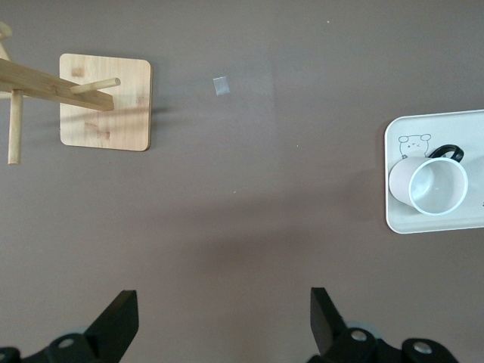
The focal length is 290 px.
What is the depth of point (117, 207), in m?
0.56
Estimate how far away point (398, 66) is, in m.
0.52
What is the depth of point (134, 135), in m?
0.53
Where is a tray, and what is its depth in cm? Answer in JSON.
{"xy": [411, 135], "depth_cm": 53.3}
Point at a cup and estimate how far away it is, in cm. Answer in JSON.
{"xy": [431, 184], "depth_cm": 54.9}
